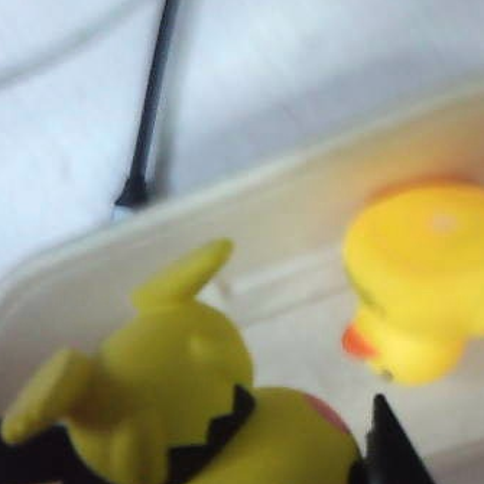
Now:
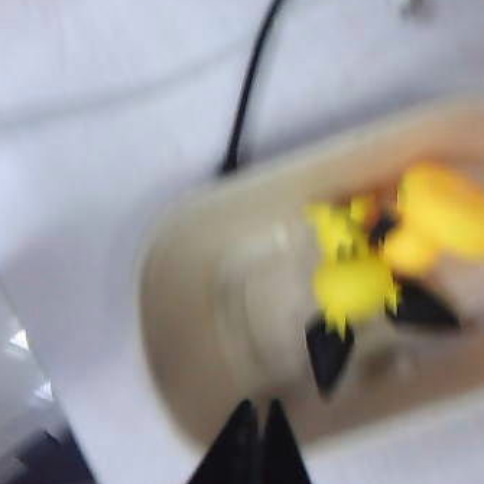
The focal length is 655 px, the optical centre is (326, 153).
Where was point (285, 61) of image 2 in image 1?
[214, 15]
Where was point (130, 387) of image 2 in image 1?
out of view
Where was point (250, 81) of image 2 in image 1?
[162, 51]
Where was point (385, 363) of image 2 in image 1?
out of view
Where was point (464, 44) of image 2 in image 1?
out of view
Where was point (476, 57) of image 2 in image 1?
out of view
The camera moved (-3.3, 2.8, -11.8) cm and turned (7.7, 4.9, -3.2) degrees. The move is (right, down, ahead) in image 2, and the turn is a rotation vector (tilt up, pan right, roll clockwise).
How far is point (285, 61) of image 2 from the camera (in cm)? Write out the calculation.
In image 1: (214, 15)
Lens distortion: small
Without the rotation = (214, 15) rotated by (-7.7, -4.9, 3.2) degrees = (164, 96)
Shift in x = 164 − 285 = -121 px
Pixels from centre = 164 − 326 = -162 px
Depth = (focal length × move right − pixels from centre × move ahead) / shift = (655 × (-3.3) − (-162) × (-11.8)) / (-121) = (-2161.5 − 1911.6) / (-121) = -4073.1 / (-121) = 33.7 cm
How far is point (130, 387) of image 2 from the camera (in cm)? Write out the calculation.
In image 1: out of view, so can't triangulate
Depth by eye ≈ 30.4 cm
